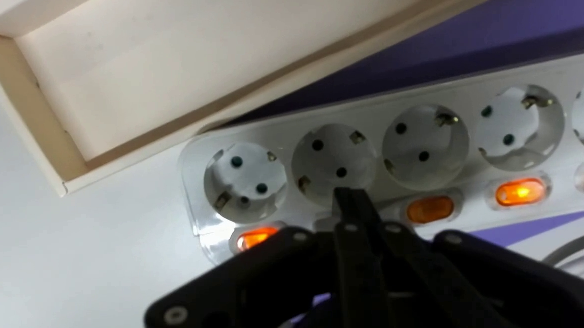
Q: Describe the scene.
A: A black gripper reaches over a white power strip with round sockets and orange switches, some of them lit. An open, pale wooden box or drawer lies beside it. White and purple surfaces show around them.
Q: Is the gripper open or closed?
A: The gripper looks closed, with its black fingers together.
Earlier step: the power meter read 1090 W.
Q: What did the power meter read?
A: 1090 W
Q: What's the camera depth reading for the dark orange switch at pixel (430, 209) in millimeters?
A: 176 millimeters
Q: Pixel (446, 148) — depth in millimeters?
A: 184 millimeters
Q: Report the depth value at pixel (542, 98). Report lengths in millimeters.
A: 174 millimeters
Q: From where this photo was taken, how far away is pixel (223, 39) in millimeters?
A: 194 millimeters
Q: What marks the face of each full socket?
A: Each one has a pair of small, dark round holes.
